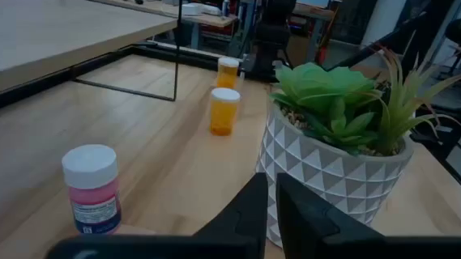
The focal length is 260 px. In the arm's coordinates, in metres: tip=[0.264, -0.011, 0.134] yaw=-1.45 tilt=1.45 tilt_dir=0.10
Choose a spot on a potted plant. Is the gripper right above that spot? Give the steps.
Potted plant: pixel (346, 147)
Going straight down, the gripper lands: below the image
Offset right in the image ≈ 0.063 m
Offset up in the image ≈ 0.082 m
Image right, in the arm's axes = (cos(yaw), sin(yaw)) = (cos(-1.45), sin(-1.45)) = (0.121, -0.993)
Image up, in the arm's axes = (-sin(yaw), cos(yaw)) = (0.993, 0.121)
Move = offset right · image right + offset up · image up = 0.063 · (0.121, -0.993) + 0.082 · (0.993, 0.121) = (0.089, -0.053) m
Goal = tip + move = (0.264, -0.011) + (0.089, -0.053) = (0.353, -0.064) m
Length of the move = √(0.089² + (-0.053)²) = 0.104 m
Lined up (within 0.02 m)? 0.104 ≥ 0.02, so no
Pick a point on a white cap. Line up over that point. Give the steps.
White cap: pixel (90, 162)
Going straight down, the gripper lands: below the image
Offset right in the image ≈ -0.127 m
Offset up in the image ≈ 0.085 m
Image right, in the arm's axes = (cos(yaw), sin(yaw)) = (cos(-1.45), sin(-1.45)) = (0.121, -0.993)
Image up, in the arm's axes = (-sin(yaw), cos(yaw)) = (0.993, 0.121)
Move = offset right · image right + offset up · image up = -0.127 · (0.121, -0.993) + 0.085 · (0.993, 0.121) = (0.069, 0.136) m
Goal = tip + move = (0.264, -0.011) + (0.069, 0.136) = (0.333, 0.125) m
Length of the move = √(0.069² + 0.136²) = 0.153 m
Lined up already (within 0.02 m)? 0.153 ≥ 0.02, so no
